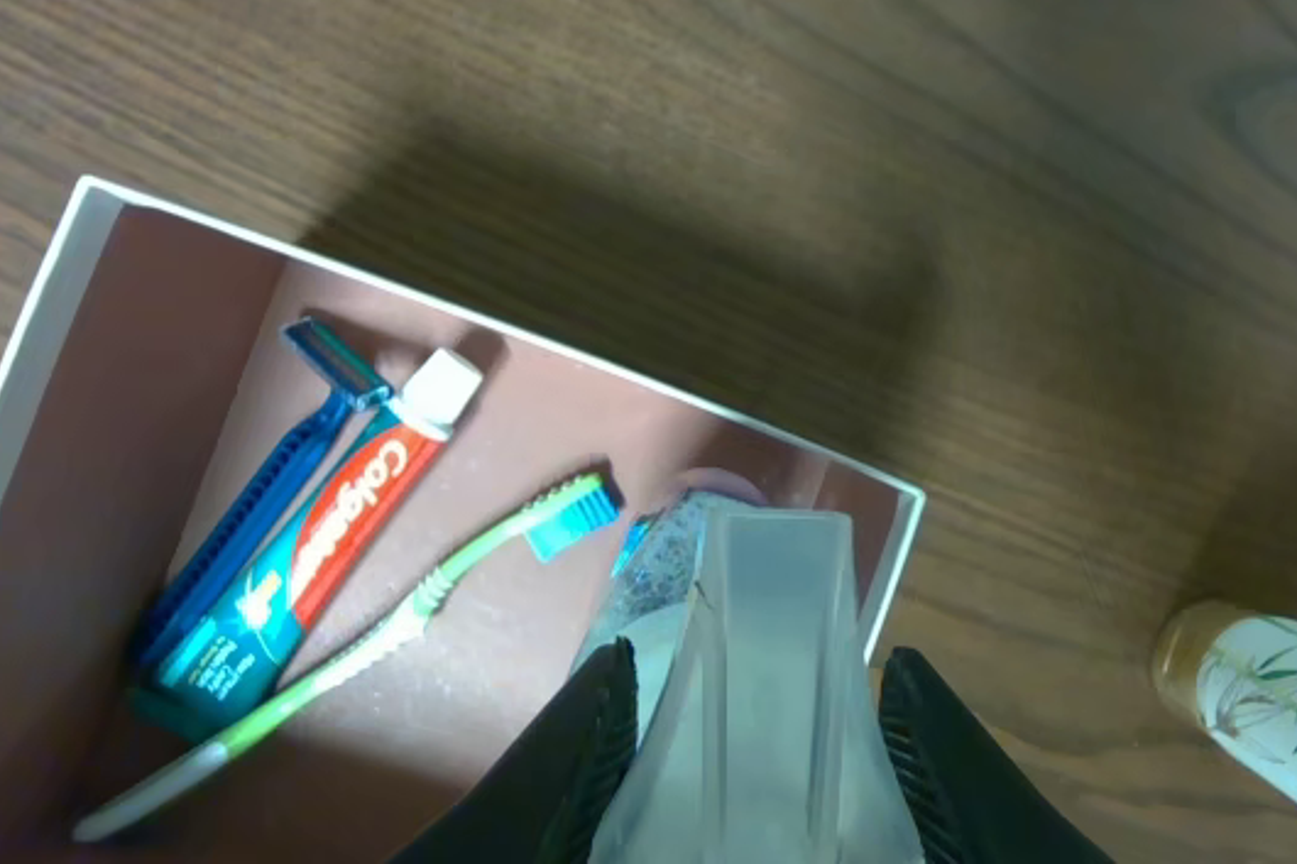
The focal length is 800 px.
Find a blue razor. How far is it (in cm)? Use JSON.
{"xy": [360, 387], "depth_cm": 23.3}
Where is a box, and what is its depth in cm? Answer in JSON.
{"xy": [148, 395], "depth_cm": 20.2}
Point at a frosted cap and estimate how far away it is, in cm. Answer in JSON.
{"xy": [441, 385], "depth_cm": 23.8}
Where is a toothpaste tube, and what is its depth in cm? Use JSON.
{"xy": [219, 671], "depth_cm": 23.9}
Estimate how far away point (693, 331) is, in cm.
26.6
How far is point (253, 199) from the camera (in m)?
0.25
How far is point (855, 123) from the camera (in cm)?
27.0
